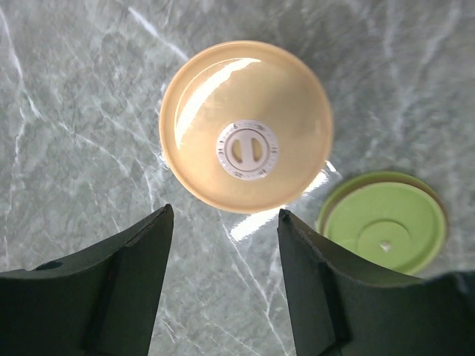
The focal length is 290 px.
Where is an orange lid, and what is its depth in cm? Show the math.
Position in the image: (245, 96)
Edge pixels: (184, 65), (307, 187)
Apparent span = √((307 − 184)² + (187 − 65)²) = 173 px
True span ≈ 11.3 cm
Distance from the camera = focal length × true span ÷ apparent span = 290 × 11.3 ÷ 173 = 18.9 cm
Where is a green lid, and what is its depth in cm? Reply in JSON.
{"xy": [386, 222], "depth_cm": 26.4}
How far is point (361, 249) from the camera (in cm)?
27.6
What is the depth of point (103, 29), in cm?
25.1
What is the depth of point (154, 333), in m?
0.371
